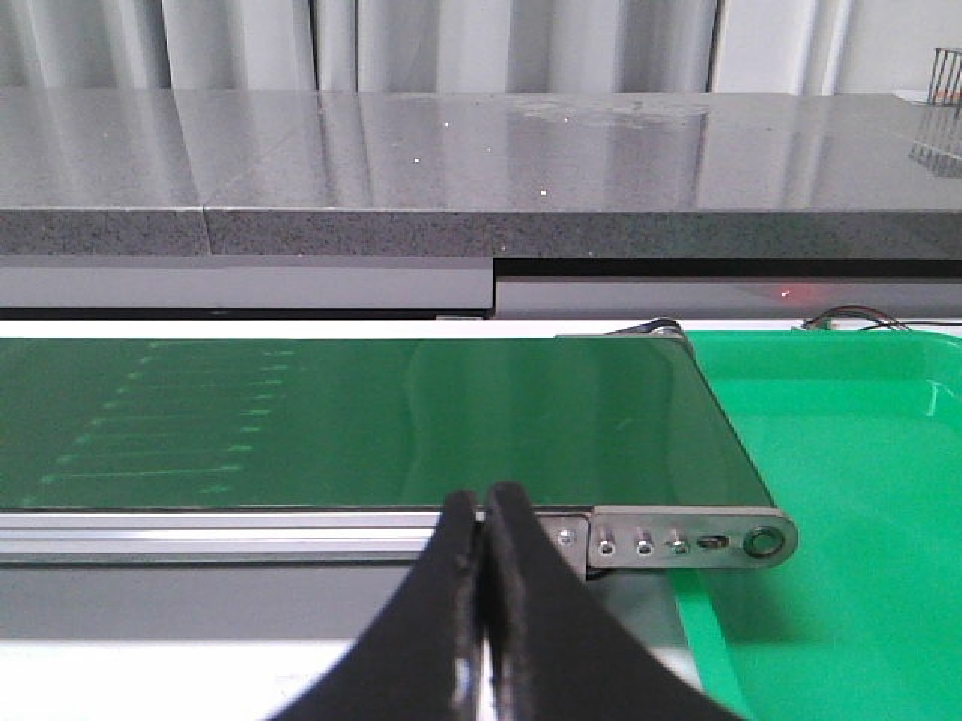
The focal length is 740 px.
The green tray seen at (842, 497) would fall on which page of a book spread, left or right, if the image is printed as-is?
Options: right | left
Answer: right
If x were measured rightward from the left edge, which of the green tray seen at (842, 497) and the image centre would have the higher x, the centre or the object?
Options: the object | the centre
Answer: the object
For someone being photographed and looking back at this camera, is the roller bracket seen at (692, 543) on their right or left?
Options: left | right
Answer: left
To measure how far the roller bracket seen at (692, 543) is from the gripper, holding the tape's zero end at the roller bracket seen at (692, 543), which way would the tape run as seen from the camera, right or left?
Options: left | right
Answer: left
